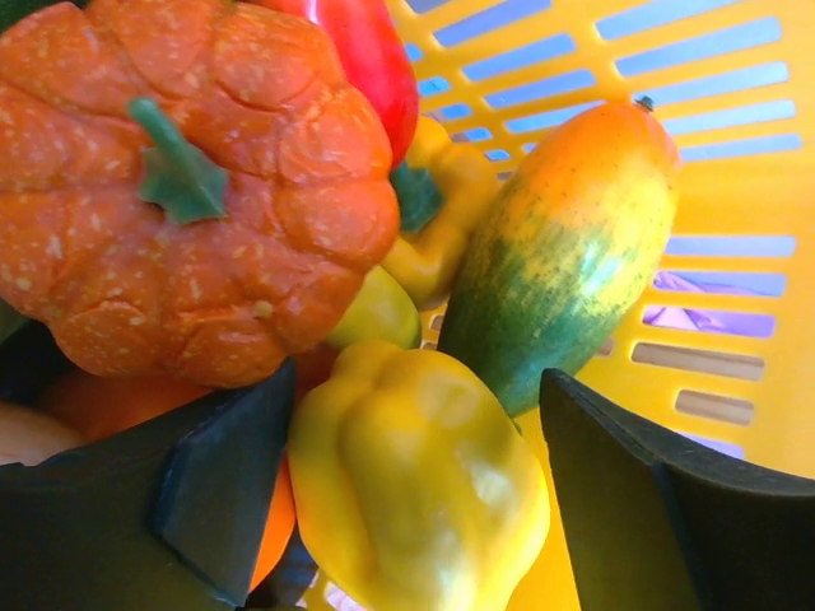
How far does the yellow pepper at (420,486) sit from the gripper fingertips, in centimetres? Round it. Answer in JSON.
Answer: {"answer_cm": 5}
